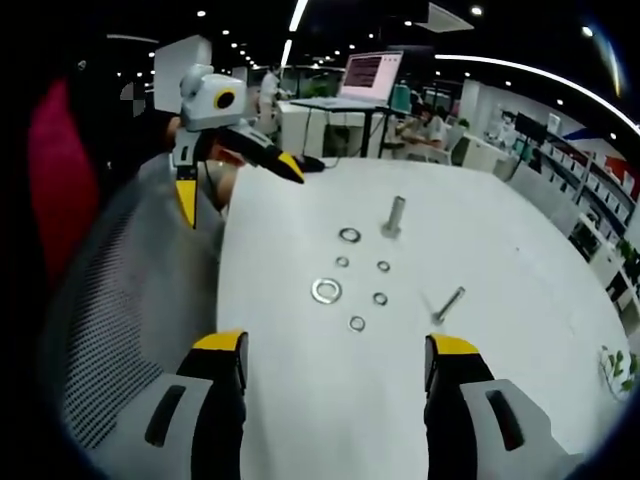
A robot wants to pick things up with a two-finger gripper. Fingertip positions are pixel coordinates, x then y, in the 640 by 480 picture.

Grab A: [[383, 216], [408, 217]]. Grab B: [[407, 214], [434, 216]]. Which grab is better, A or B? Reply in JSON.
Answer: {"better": "A", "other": "misses"}

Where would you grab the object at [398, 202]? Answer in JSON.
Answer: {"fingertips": [[386, 210], [405, 219]]}

